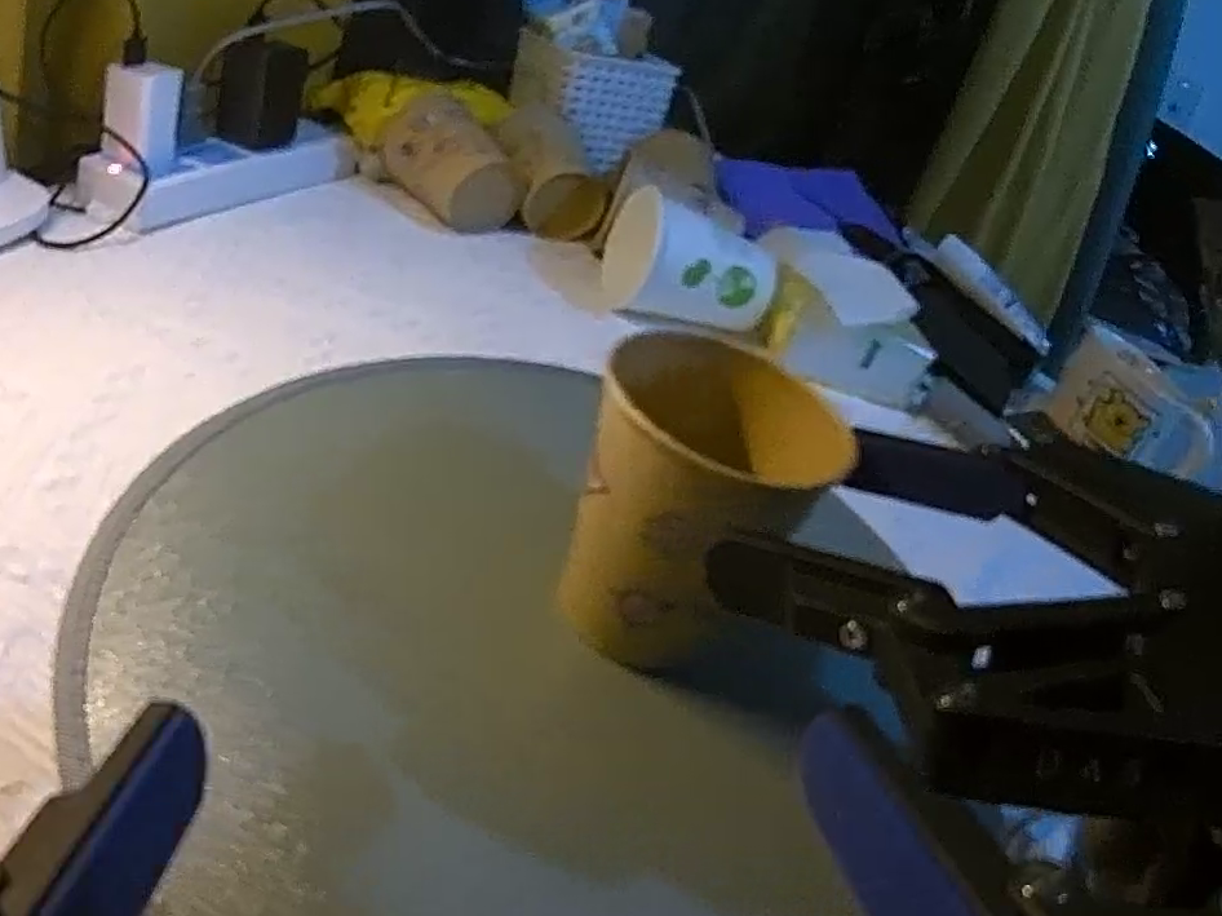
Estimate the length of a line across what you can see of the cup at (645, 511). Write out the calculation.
Actual size ≈ 10.0 cm
Edges: (562, 610), (773, 362)
Size in the image = √((773 − 562)² + (610 − 362)²) = 326 px
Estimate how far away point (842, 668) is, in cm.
25.6
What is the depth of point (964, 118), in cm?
89.1
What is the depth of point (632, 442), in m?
0.188
